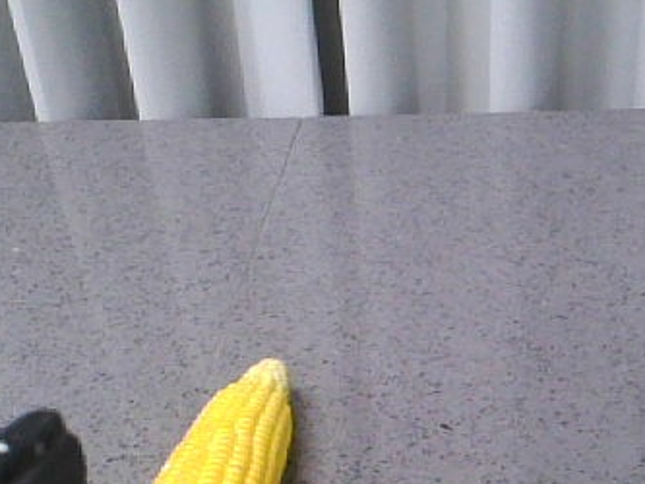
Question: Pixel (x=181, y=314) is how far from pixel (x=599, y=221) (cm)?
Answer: 26.5 centimetres

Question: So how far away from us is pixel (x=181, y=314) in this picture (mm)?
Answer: 552 millimetres

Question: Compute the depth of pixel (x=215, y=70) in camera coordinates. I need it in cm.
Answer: 80.8 centimetres

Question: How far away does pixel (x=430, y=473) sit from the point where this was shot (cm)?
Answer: 42.8 centimetres

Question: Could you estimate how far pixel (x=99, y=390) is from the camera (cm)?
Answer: 50.1 centimetres

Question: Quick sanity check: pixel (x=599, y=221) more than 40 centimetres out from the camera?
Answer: yes

